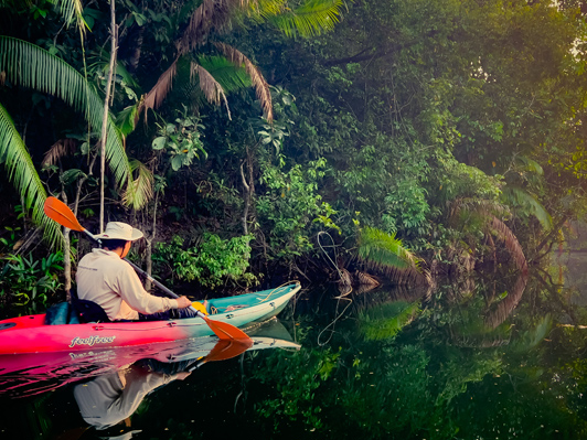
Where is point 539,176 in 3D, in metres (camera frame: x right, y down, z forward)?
(7.07, -1.23, 15.76)

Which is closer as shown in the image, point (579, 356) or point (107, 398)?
point (107, 398)

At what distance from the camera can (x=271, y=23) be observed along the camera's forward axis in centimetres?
960

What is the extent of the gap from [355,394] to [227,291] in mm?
5481

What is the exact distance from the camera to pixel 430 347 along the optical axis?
6.28 metres

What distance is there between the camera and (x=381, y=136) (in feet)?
43.5

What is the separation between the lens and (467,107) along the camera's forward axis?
14.9 metres

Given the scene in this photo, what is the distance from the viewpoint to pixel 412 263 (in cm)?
1152

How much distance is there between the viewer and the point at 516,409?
4169 millimetres

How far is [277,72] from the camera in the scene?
1281 cm

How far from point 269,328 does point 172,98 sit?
427 cm

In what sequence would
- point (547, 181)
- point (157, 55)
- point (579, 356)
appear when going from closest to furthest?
point (579, 356) → point (157, 55) → point (547, 181)

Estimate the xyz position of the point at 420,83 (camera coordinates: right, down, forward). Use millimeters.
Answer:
(3103, -3322, 13434)

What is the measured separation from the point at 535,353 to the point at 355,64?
9.08 meters

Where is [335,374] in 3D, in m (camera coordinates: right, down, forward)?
(0.40, 1.44, 5.06)

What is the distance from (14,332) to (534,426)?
4.36m

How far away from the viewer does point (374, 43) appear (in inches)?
513

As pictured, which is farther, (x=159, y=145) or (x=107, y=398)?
(x=159, y=145)

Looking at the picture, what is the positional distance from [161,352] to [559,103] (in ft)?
44.7

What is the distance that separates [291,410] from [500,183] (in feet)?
39.0

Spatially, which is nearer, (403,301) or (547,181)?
(403,301)

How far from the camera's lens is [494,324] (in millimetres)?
7848

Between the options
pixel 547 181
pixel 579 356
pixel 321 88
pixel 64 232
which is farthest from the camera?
pixel 547 181
